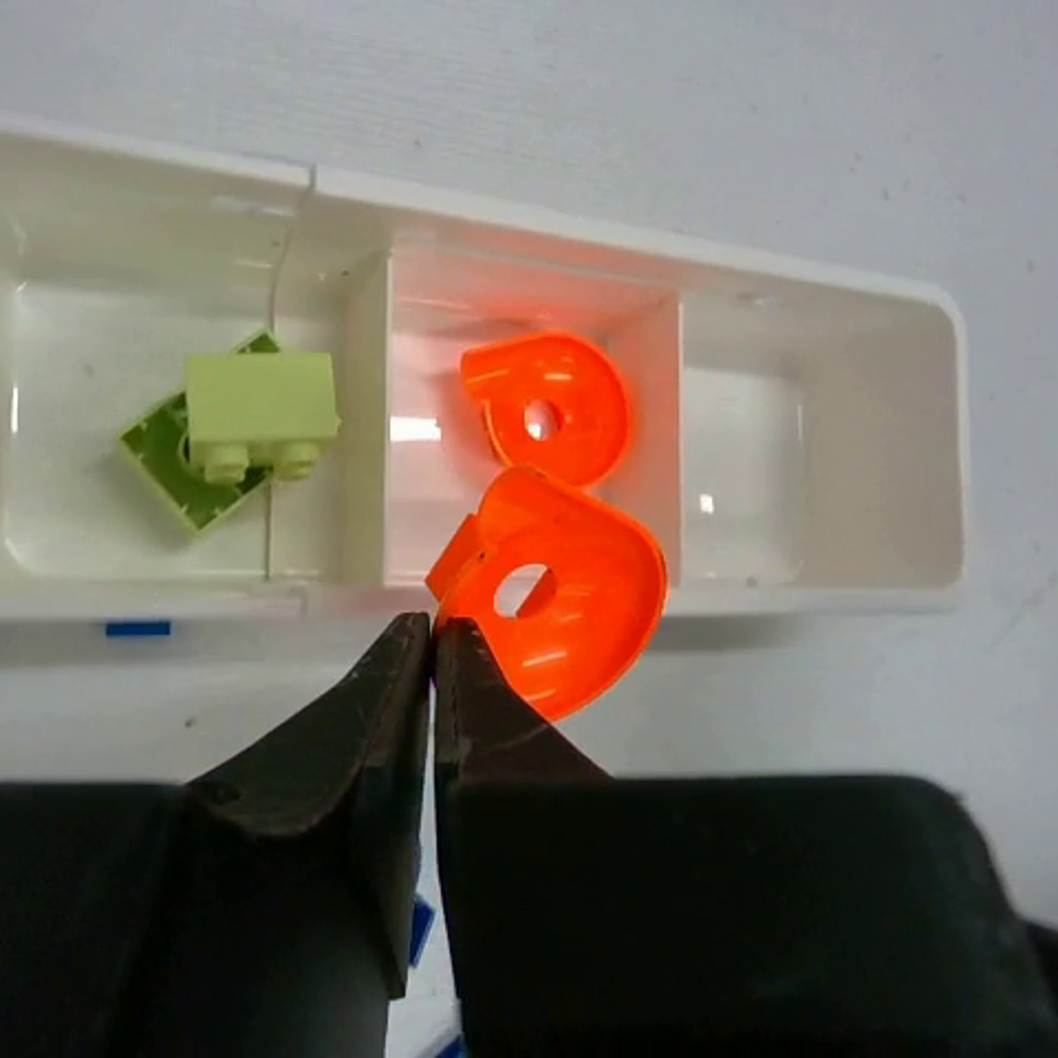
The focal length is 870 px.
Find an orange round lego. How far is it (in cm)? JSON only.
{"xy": [552, 397], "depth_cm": 25.2}
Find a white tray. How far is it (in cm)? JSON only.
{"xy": [71, 258], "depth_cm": 21.6}
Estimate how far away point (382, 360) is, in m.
0.215
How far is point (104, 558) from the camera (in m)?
0.225
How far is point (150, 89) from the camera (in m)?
0.236
